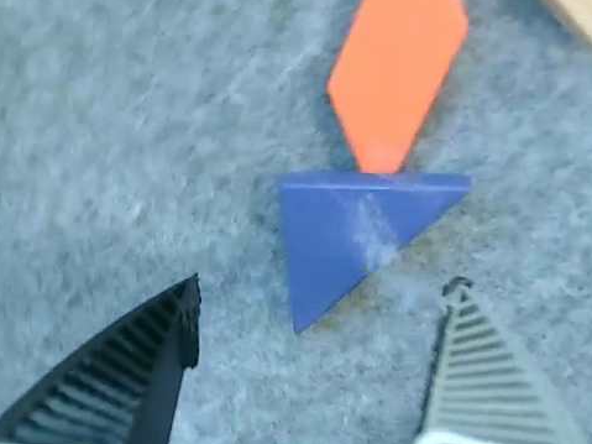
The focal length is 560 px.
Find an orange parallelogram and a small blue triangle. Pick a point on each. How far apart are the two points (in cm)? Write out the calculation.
Orange parallelogram: pixel (408, 31), depth ≈ 13.2 cm
Small blue triangle: pixel (345, 220), depth ≈ 14.0 cm
Offset in the image plane ≈ 4.7 cm
Depth offset = 14.0 - 13.2 = 0.8 cm
Distance = sqrt(offset in the image plane^2 + depth offset^2) = sqrt(4.7^2 + 0.8^2) = 4.8 cm
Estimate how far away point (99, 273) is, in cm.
17.8
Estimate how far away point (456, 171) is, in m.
0.147
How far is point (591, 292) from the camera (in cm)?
14.8
